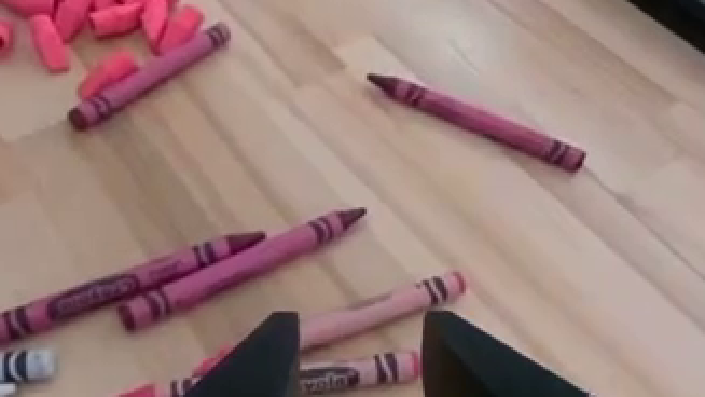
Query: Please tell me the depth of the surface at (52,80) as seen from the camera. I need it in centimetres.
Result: 27.2 centimetres
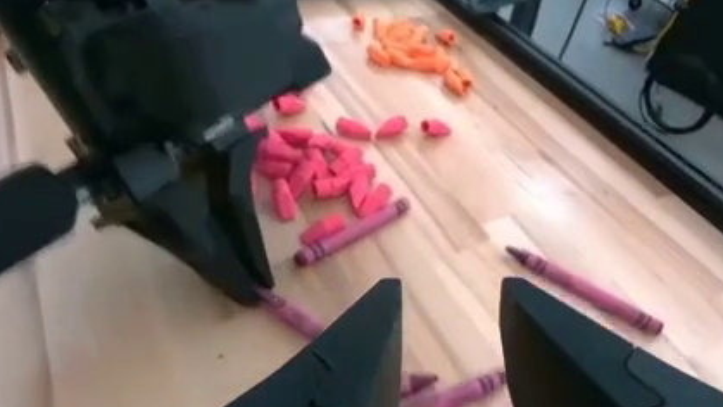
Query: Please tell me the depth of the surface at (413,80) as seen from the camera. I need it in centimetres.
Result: 45.5 centimetres
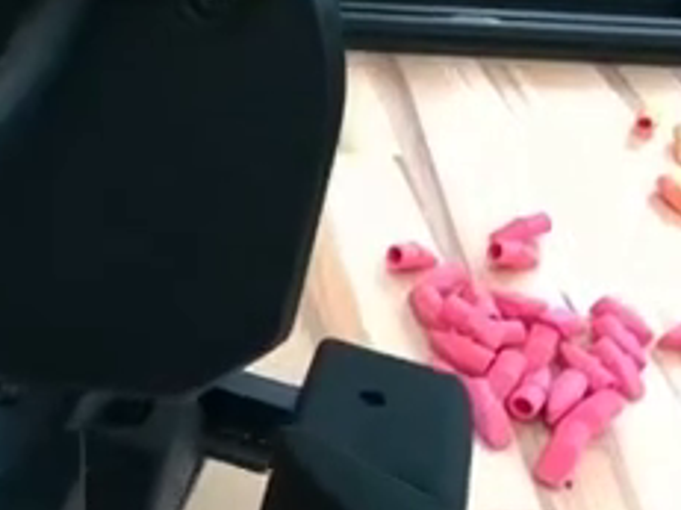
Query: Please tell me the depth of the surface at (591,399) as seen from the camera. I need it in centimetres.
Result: 37.2 centimetres
